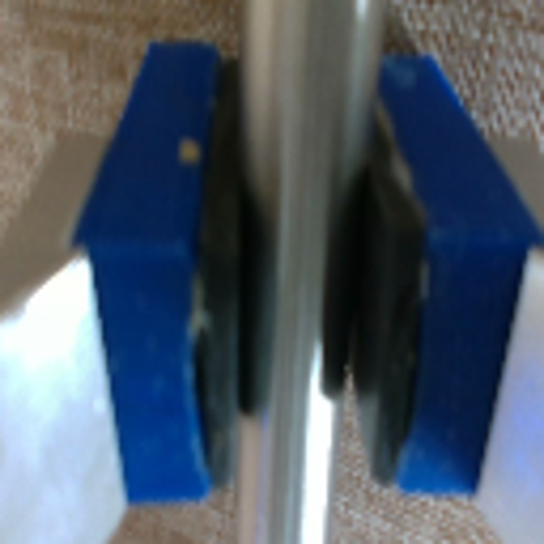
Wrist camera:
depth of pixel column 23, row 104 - 14cm
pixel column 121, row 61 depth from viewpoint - 13cm
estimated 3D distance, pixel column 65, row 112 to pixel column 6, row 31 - 2cm
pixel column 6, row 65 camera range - 14cm
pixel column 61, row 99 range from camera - 14cm
